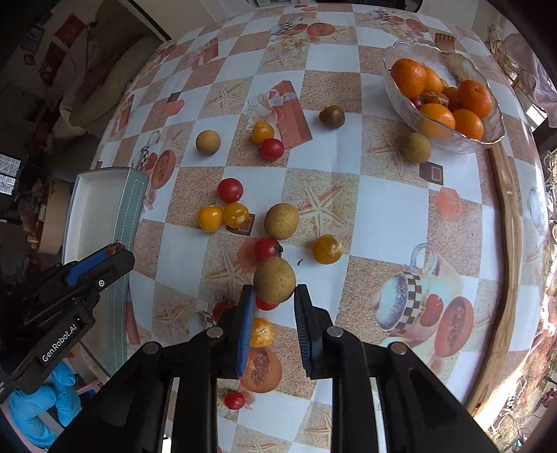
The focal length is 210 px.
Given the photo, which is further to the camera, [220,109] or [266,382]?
[220,109]

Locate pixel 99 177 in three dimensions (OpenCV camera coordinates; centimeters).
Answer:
(-30.0, -10.4, 26.9)

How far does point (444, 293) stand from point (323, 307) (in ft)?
0.339

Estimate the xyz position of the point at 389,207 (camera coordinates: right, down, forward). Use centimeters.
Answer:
(9.3, -2.4, 15.2)

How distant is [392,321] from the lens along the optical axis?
0.457 ft

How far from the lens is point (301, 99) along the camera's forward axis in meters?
0.186

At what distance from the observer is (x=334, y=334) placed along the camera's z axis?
70 mm

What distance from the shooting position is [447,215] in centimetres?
13.4

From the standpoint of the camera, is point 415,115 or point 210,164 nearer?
point 415,115

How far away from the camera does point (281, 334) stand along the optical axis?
0.165m

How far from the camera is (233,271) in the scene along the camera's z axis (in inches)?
7.30

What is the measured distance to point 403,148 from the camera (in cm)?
14.2

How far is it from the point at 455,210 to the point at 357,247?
0.323ft

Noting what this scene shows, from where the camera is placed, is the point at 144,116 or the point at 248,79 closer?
the point at 248,79

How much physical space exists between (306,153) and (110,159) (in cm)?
35.2

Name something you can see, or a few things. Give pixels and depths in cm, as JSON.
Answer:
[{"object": "brown round fruit", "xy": [274, 279], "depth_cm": 11.3}]

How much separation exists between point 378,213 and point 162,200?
0.224 m

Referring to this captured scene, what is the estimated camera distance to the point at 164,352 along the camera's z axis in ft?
0.206
